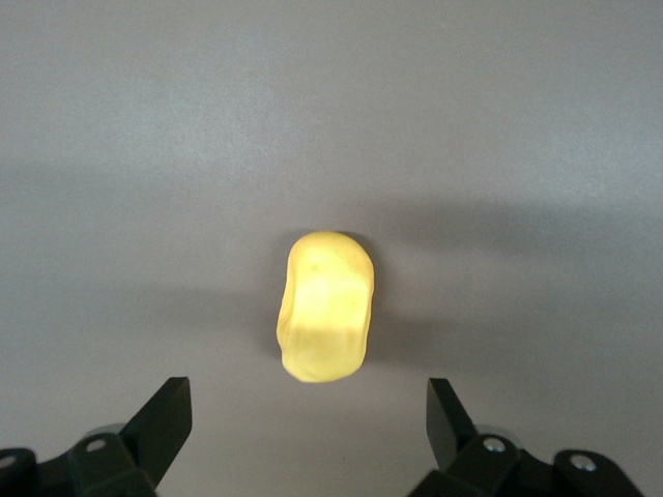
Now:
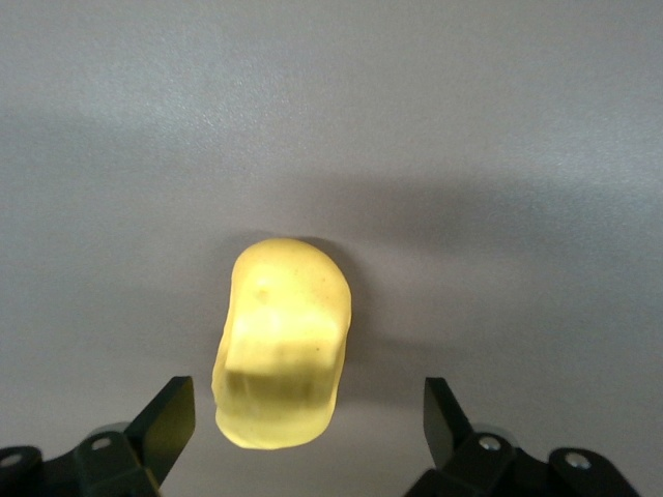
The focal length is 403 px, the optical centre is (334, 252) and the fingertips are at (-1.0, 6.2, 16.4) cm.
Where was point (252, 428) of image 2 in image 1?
[310, 364]
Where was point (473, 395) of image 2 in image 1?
[480, 364]
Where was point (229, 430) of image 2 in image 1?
[293, 367]
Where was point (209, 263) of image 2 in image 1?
[267, 255]
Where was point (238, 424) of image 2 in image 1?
[300, 362]
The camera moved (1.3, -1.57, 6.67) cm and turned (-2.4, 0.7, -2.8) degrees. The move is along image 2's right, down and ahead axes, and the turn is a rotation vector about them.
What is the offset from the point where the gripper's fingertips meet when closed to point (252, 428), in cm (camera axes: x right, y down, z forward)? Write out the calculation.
Same point in image 1: (310, 364)
Lens distortion: small
With the camera's turn undone = (310, 364) rotated by (2.4, -0.7, 2.8) degrees = (300, 345)
Parallax in y = 345 − 428 = -83 px
Pixels from centre = 345 − 252 = 93 px
Depth = (focal length × move down − pixels from centre × move ahead) / parallax = (403 × (-1.57) − 93 × 6.67) / (-83) = (-632.71 − 620.31) / (-83) = -1253.02 / (-83) = 15.1 cm
Right of the camera = (x − centre x) × depth / focal length = (252 − 334) × 15.1 / 403 = -3.1 cm
Down from the camera = (y − centre y) × depth / focal length = (428 − 252) × 15.1 / 403 = 6.6 cm
From the fingertips = (right, down, depth) − fingertips = (-3.1, 6.6, 15.1) − (-1.0, 6.2, 16.4) = (-2.1, 0.4, -1.3) cm
Between the fingers? maybe
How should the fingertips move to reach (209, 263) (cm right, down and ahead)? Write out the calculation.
Same point in image 1: (267, 255)
Lens distortion: small
With the camera's turn undone = (267, 255) rotated by (2.4, -0.7, 2.8) degrees = (262, 235)
Parallax in x = 262 − 209 = 53 px
Pixels from centre = 262 − 334 = -72 px
Depth = (focal length × move right − pixels from centre × move ahead) / parallax = (403 × 1.3 − (-72) × 6.67) / 53 = (523.9 − (-480.24)) / 53 = 1004.14 / 53 = 18.9 cm
Right of the camera = (x − centre x) × depth / focal length = (209 − 334) × 18.9 / 403 = -5.9 cm
Down from the camera = (y − centre y) × depth / focal length = (263 − 252) × 18.9 / 403 = 0.5 cm
From the fingertips = (right, down, depth) − fingertips = (-5.9, 0.5, 18.9) − (-1.0, 6.2, 16.4) = (-4.9, -5.7, 2.5) cm
Between the fingers? no
